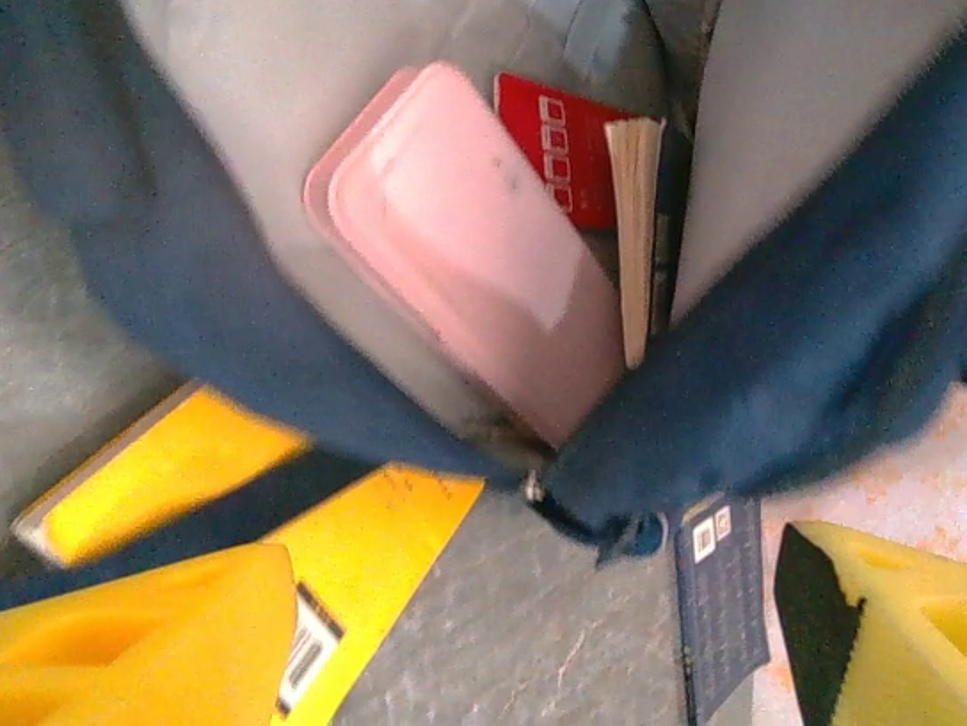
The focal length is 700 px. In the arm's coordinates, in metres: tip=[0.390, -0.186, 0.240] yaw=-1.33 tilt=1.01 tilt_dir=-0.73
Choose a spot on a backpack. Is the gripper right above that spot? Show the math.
Backpack: pixel (854, 317)
Going straight down, the gripper lands at: (6, 430)
Error right in the picture ≈ 0.117 m
Error up in the picture ≈ 0.033 m
Picture right, in the arm's axes = (cos(yaw), sin(yaw)) = (cos(-1.33), sin(-1.33)) = (0.238, -0.971)
Picture up, in the arm's axes = (-sin(yaw), cos(yaw)) = (0.971, 0.238)
Move = error right · picture right + error up · picture up = 0.117 · (0.238, -0.971) + 0.033 · (0.971, 0.238) = (0.060, -0.106) m
Target = tip + move = (0.390, -0.186) + (0.060, -0.106) = (0.450, -0.292) m
Distance to move = √(0.060² + (-0.106)²) = 0.122 m
Lined up (within 0.02 m)? 0.122 ≥ 0.02, so no
